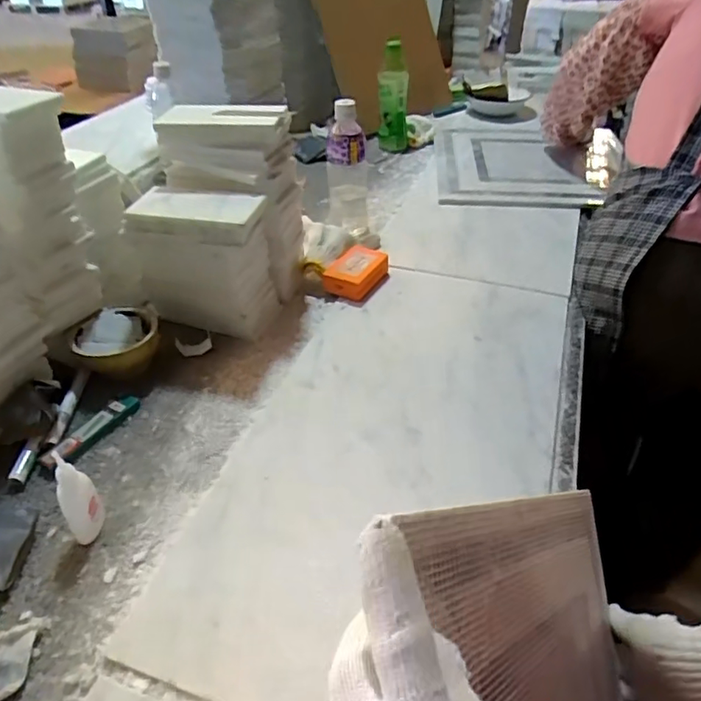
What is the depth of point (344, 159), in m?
0.86
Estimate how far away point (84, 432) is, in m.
0.60
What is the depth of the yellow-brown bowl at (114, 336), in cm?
67.9
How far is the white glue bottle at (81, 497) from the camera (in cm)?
48.9
